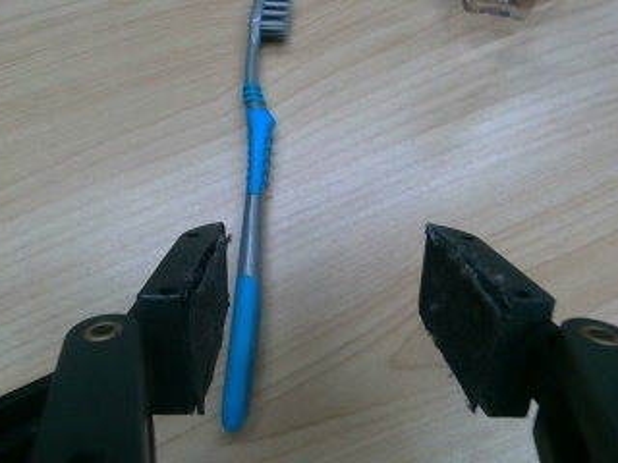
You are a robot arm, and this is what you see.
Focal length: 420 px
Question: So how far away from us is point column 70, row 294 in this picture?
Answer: 15.2 cm

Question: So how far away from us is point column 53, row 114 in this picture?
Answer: 17.9 cm

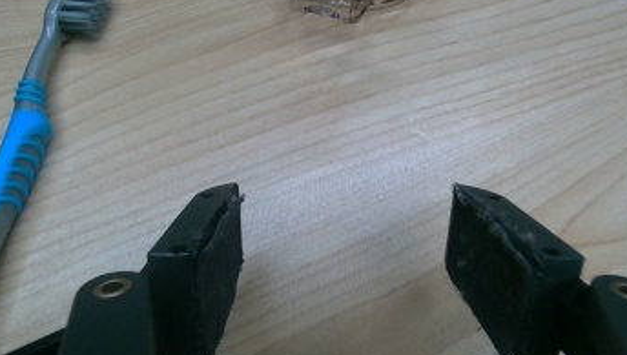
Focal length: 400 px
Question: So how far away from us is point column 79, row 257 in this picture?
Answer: 11.2 cm

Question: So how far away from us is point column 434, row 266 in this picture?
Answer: 11.6 cm

